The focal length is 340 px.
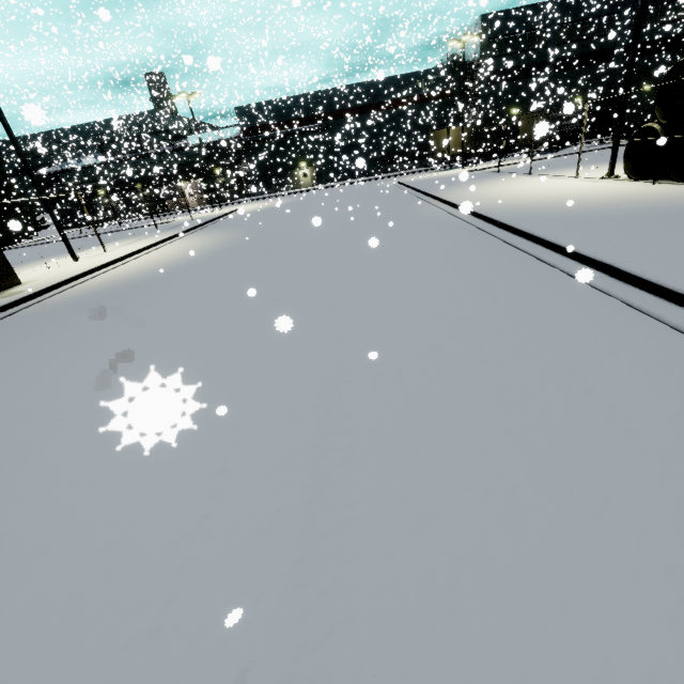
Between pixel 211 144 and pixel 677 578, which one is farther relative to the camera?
pixel 211 144

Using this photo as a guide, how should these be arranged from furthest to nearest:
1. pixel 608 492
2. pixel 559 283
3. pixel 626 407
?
pixel 559 283, pixel 626 407, pixel 608 492

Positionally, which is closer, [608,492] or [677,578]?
[677,578]

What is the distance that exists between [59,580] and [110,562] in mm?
366

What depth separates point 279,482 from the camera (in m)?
3.12

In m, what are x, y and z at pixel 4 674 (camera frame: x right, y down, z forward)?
(-2.09, 2.07, 2.12)

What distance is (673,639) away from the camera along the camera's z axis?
179cm

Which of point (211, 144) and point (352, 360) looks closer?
point (352, 360)

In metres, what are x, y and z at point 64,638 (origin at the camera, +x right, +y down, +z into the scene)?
(-1.83, 1.96, 2.26)

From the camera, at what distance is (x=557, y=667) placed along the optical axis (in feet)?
5.80

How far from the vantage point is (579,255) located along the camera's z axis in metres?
6.59

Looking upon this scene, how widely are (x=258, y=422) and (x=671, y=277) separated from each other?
607 centimetres

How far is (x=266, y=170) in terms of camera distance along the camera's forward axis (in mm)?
48656

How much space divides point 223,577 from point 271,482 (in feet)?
2.70

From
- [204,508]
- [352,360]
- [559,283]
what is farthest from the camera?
[559,283]

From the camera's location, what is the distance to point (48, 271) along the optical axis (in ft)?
50.3

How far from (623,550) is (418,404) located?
1.97 m

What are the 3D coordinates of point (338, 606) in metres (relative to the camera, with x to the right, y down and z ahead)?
(-0.02, 1.68, 2.17)

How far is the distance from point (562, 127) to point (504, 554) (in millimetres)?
47721

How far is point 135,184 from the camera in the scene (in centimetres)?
4947

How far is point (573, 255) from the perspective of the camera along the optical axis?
22.3 ft

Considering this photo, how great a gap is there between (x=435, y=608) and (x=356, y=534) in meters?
0.69

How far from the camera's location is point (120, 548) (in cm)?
279
